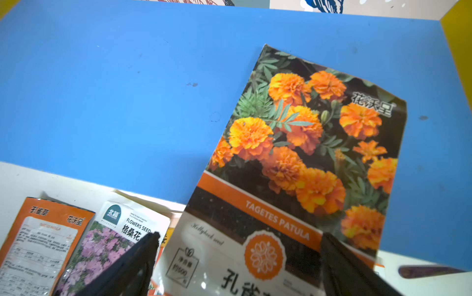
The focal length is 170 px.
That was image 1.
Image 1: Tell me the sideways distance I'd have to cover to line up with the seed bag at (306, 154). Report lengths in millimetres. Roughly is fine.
The off-center distance of the seed bag at (306, 154) from the gripper centerline is 47 mm to the right.
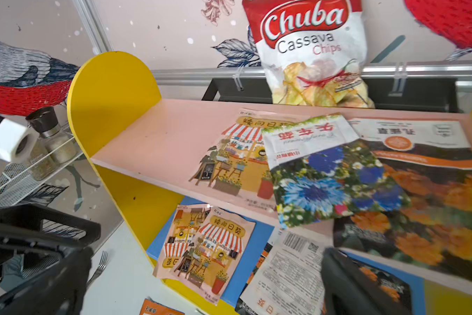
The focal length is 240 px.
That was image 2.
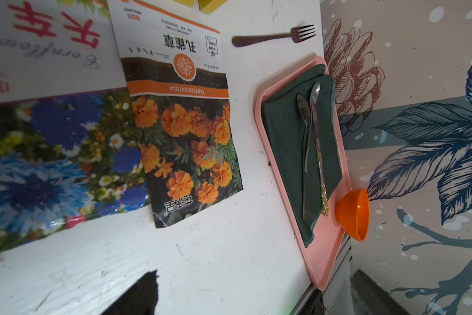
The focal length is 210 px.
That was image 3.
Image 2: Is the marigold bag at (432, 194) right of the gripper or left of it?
In the photo, the marigold bag at (432, 194) is found to the right of the gripper.
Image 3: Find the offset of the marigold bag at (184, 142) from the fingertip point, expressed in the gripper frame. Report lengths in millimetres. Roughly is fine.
My fingers reach the marigold bag at (184, 142) once I move 67 mm to the left, 16 mm up and 121 mm forward.
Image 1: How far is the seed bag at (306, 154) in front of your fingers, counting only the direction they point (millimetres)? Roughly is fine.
Along where the gripper points, the separation between its tips and the seed bag at (306, 154) is 37 mm.
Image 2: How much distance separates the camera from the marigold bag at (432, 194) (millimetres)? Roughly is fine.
The distance from the camera to the marigold bag at (432, 194) is 201 mm.
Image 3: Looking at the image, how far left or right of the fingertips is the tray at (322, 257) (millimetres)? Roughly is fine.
Taken left-right from the claw, the tray at (322, 257) is located 142 mm to the right.
